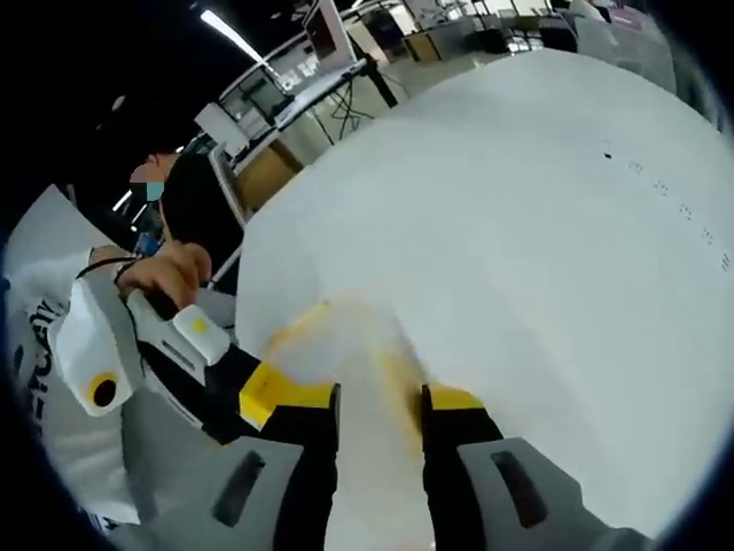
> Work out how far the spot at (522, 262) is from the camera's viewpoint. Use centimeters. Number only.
18
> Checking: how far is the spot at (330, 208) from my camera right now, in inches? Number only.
15
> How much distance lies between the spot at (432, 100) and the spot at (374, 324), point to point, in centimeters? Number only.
52
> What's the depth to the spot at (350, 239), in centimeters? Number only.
31
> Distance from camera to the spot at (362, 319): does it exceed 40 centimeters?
no
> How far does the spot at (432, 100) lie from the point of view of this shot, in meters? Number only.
0.44
